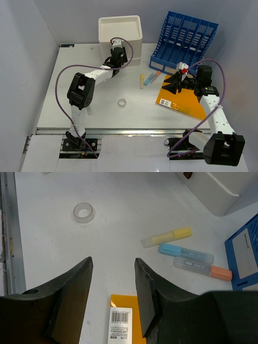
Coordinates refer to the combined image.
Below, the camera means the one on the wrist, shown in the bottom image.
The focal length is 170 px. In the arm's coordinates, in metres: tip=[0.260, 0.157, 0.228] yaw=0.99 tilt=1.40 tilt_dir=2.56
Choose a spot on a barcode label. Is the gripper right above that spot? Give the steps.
Barcode label: pixel (120, 324)
Spot straight below the gripper: (115, 302)
Gap right in the image ~ 0.009 m
Gap up in the image ~ -0.039 m
Image right, in the arm's axes = (cos(yaw), sin(yaw)) = (cos(0.99), sin(0.99)) = (0.549, 0.836)
Image up, in the arm's axes = (-sin(yaw), cos(yaw)) = (-0.836, 0.549)
Move = gap right * image right + gap up * image up = 0.009 * (0.549, 0.836) + (-0.039) * (-0.836, 0.549) = (0.038, -0.014) m
Target = tip + move = (0.260, 0.157) + (0.038, -0.014) = (0.298, 0.143) m
Length of the move = sqrt(0.038**2 + (-0.014)**2) = 0.040 m
Lined up (within 0.02 m)? 0.040 >= 0.02, so no
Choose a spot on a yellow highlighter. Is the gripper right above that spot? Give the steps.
Yellow highlighter: pixel (167, 236)
Spot straight below the gripper: (115, 302)
Gap right in the image ~ 0.114 m
Gap up in the image ~ 0.145 m
Image right, in the arm's axes = (cos(yaw), sin(yaw)) = (cos(0.99), sin(0.99)) = (0.549, 0.836)
Image up, in the arm's axes = (-sin(yaw), cos(yaw)) = (-0.836, 0.549)
Move = gap right * image right + gap up * image up = 0.114 * (0.549, 0.836) + 0.145 * (-0.836, 0.549) = (-0.059, 0.175) m
Target = tip + move = (0.260, 0.157) + (-0.059, 0.175) = (0.201, 0.332) m
Length of the move = sqrt((-0.059)**2 + 0.175**2) = 0.185 m
Lined up (within 0.02 m)? 0.185 >= 0.02, so no
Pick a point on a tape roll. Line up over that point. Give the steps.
Tape roll: pixel (83, 213)
Spot straight below the gripper: (115, 302)
Gap right in the image ~ -0.089 m
Gap up in the image ~ 0.219 m
Image right, in the arm's axes = (cos(yaw), sin(yaw)) = (cos(0.99), sin(0.99)) = (0.549, 0.836)
Image up, in the arm's axes = (-sin(yaw), cos(yaw)) = (-0.836, 0.549)
Move = gap right * image right + gap up * image up = -0.089 * (0.549, 0.836) + 0.219 * (-0.836, 0.549) = (-0.232, 0.046) m
Target = tip + move = (0.260, 0.157) + (-0.232, 0.046) = (0.028, 0.203) m
Length of the move = sqrt((-0.232)**2 + 0.046**2) = 0.237 m
Lined up to begin with (within 0.02 m)? 0.237 >= 0.02, so no
